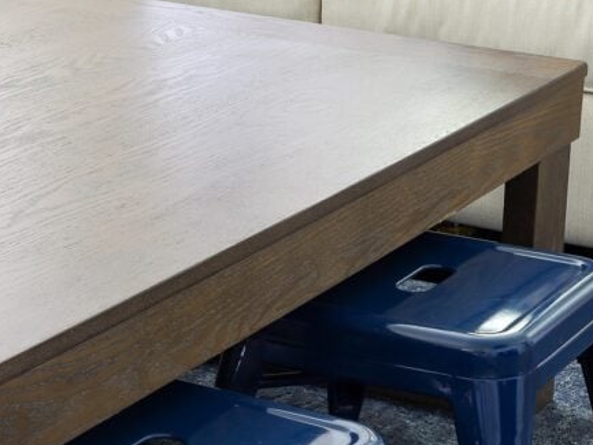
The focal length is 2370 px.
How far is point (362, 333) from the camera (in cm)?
205.2
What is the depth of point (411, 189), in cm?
202.6
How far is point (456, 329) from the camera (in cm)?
203.9
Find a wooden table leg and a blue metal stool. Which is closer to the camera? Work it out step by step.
Wooden table leg: pixel (537, 217), depth: about 232.9 cm
Blue metal stool: pixel (469, 364), depth: about 202.2 cm
Comparison: 202.2 < 232.9
Closer: blue metal stool
